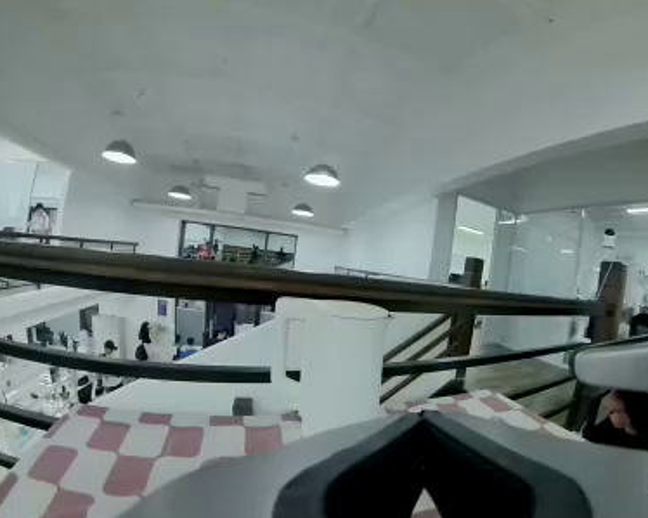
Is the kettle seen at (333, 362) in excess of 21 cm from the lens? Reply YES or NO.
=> YES
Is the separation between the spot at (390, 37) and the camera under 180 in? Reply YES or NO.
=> YES
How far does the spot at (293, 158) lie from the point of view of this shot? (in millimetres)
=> 5661 mm
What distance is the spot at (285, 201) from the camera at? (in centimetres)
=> 676.7 cm
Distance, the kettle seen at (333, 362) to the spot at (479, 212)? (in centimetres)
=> 426.1 cm
